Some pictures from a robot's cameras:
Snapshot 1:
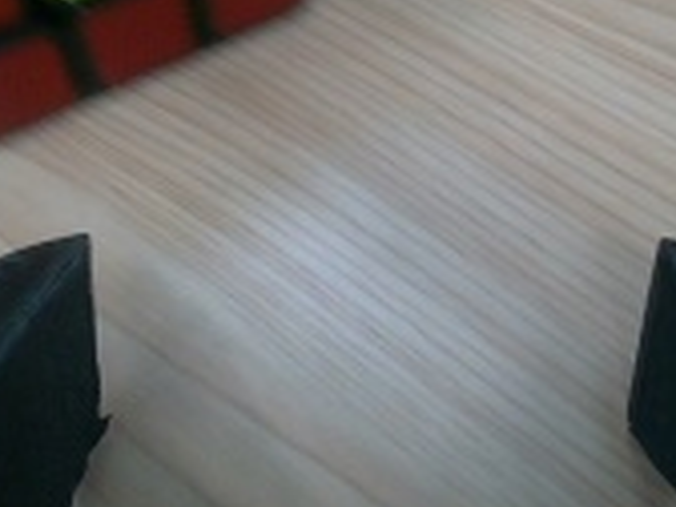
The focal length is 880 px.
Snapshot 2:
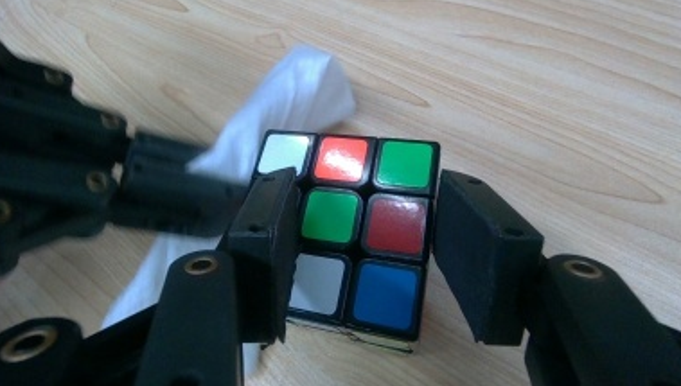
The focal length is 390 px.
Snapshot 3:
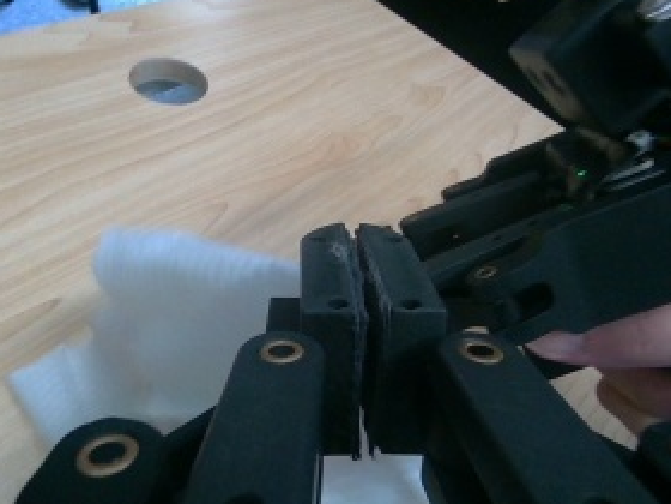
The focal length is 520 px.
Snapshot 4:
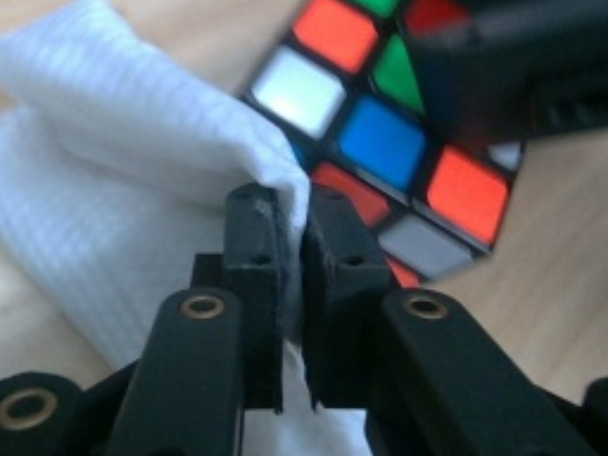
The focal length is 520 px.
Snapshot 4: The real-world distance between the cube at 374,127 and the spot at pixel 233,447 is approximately 7.3cm.
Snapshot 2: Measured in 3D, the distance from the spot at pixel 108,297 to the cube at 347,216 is 13.8cm.
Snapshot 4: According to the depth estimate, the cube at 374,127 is 10.6cm from the camera.
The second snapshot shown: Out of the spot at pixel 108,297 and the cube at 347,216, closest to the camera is the cube at 347,216.
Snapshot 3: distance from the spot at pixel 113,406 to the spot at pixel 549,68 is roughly 18.6cm
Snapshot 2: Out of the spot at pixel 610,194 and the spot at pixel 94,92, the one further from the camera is the spot at pixel 94,92.
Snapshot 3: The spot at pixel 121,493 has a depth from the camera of 4.9cm.
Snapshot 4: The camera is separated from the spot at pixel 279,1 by 17.7cm.
